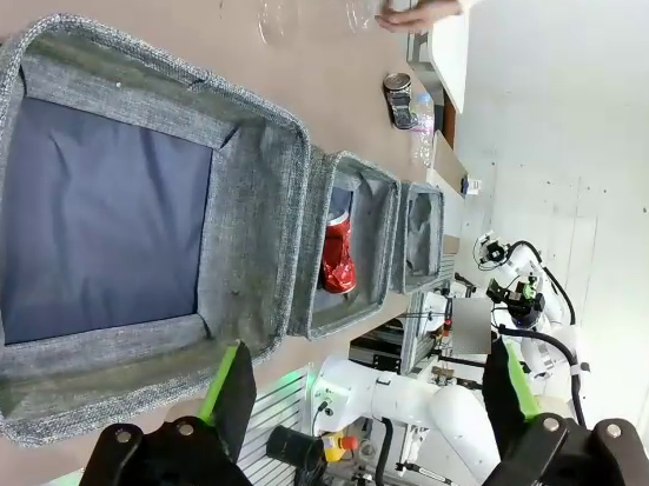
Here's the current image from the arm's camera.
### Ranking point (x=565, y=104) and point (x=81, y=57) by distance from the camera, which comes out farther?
point (x=565, y=104)

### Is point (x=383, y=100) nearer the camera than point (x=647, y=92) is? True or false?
true

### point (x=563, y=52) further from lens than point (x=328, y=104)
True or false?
true

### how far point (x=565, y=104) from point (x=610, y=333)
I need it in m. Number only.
2.07

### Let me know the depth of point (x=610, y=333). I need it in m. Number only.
3.01

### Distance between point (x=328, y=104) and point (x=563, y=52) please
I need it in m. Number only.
3.09

